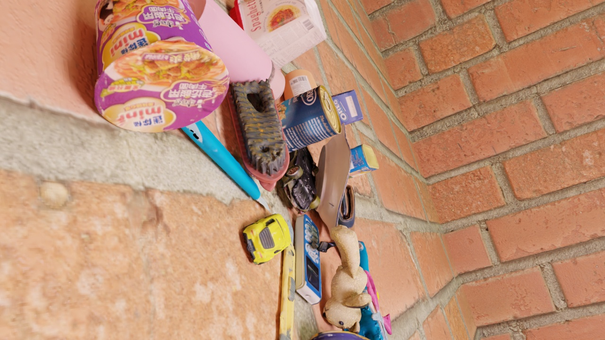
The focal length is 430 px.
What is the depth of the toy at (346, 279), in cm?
61.7
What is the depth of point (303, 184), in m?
0.656
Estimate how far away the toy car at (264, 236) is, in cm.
53.3
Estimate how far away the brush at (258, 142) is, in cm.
55.9
